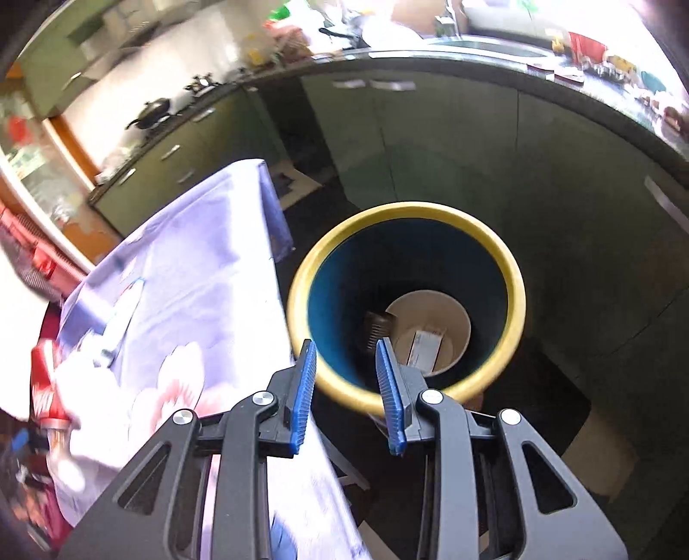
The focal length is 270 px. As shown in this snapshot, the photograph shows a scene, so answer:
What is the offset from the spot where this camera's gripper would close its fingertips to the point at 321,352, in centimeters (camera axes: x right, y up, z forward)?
(-2.2, -3.1, 13.0)

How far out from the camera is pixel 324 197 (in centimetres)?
144.2

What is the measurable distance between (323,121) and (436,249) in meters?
0.838

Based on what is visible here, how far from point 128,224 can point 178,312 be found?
5.947 feet

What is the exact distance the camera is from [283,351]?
0.747ft

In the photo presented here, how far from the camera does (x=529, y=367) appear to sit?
661 mm

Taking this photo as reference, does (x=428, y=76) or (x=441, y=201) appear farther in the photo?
(x=441, y=201)

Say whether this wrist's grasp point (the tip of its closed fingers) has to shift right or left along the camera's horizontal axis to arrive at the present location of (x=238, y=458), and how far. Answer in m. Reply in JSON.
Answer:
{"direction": "left", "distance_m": 0.027}

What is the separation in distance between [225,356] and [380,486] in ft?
2.388

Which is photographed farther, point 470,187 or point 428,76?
point 470,187

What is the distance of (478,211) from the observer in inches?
22.30

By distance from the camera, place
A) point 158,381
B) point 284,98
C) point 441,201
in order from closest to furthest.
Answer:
point 158,381 → point 441,201 → point 284,98

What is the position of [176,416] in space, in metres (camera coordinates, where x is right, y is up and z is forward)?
(-0.051, -0.041, 0.063)

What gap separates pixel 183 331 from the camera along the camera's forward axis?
0.234 metres

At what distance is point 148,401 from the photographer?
19.8 cm

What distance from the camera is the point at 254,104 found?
1388mm

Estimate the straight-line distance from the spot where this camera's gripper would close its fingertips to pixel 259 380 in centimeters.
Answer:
9.9

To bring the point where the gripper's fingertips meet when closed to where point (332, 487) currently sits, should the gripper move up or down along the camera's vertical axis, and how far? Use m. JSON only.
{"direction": "down", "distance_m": 0.118}

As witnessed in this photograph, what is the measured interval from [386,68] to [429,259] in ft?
1.553

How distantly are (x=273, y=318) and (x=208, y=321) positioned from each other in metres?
0.065

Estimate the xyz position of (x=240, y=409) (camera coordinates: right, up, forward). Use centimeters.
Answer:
(-3.1, -3.8, 7.0)

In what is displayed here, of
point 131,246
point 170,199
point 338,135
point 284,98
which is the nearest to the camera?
point 131,246

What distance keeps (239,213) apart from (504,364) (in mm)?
329

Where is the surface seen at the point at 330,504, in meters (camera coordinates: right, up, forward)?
(-0.008, -0.164, 0.147)

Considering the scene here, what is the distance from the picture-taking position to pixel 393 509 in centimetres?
56.9

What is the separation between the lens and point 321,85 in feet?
2.296
